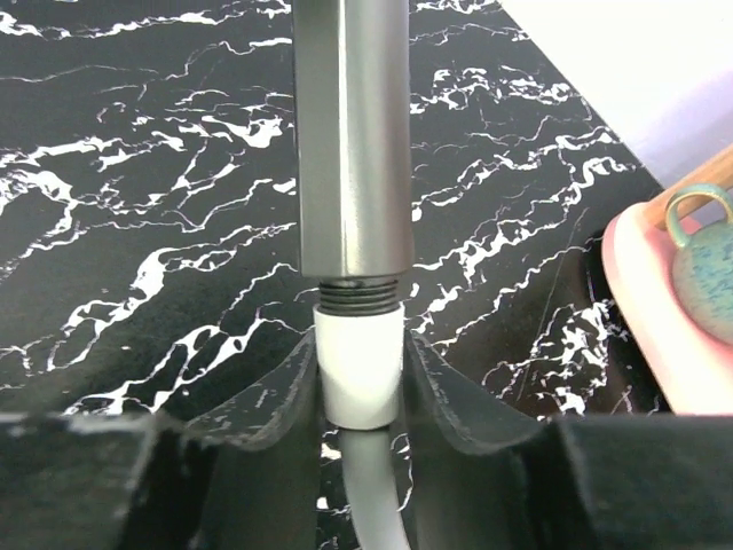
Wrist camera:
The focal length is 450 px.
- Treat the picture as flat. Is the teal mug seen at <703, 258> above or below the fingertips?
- Above.
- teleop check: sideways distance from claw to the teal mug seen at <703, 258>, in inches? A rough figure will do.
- Right by 10 inches.
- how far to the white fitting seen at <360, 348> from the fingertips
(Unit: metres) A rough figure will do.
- About 0.04 metres.
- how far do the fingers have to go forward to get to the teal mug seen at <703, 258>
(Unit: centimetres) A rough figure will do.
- About 15 centimetres.
